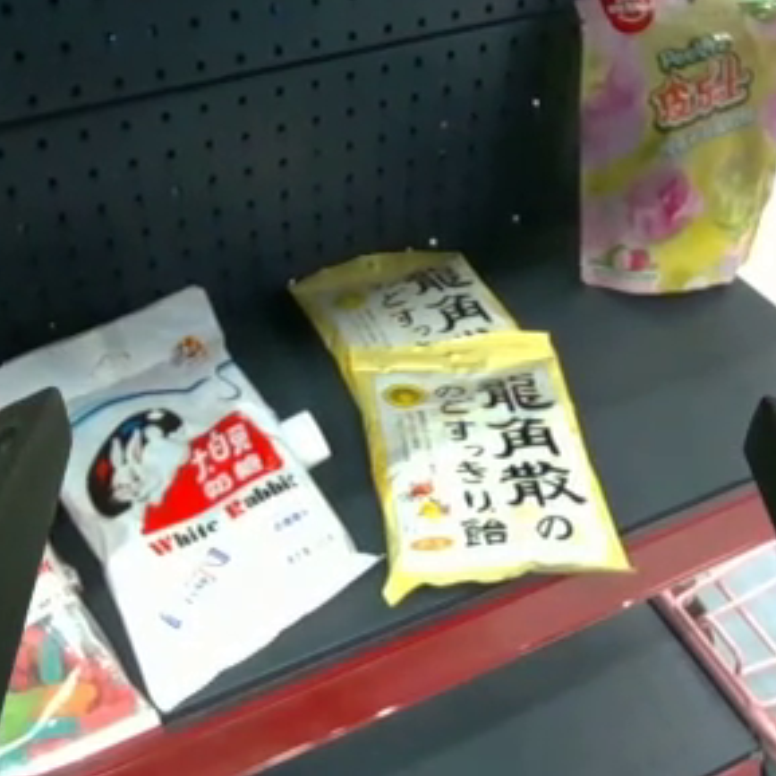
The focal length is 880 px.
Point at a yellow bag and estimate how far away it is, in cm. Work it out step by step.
Position in the image: (484, 471)
Edges: (374, 476), (584, 444)
Size in pixels = √((584 − 374)² + (476 − 444)²) = 212 px
Physical size ≈ 12.7 cm
Distance = focal length × physical size ÷ size in pixels = 880 × 12.7 ÷ 212 = 52.7 cm
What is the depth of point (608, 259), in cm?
64.6
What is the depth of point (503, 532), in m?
0.477
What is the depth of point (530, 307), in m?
0.646
